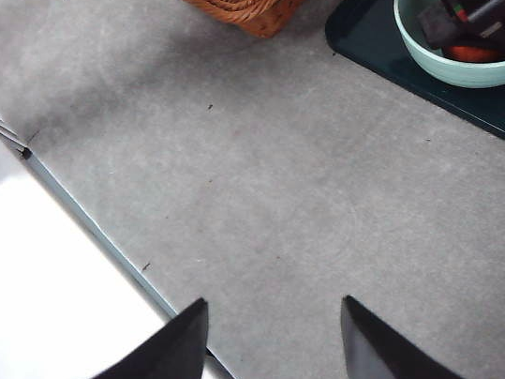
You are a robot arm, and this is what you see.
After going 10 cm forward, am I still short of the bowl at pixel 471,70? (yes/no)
Yes.
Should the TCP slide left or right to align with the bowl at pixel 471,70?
Right.
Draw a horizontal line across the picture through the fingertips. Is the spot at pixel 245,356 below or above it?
Below.
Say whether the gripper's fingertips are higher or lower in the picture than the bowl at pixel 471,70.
Lower.
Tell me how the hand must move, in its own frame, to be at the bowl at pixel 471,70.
Right by 12.7 cm, then up by 5.7 cm, then forward by 18.1 cm.
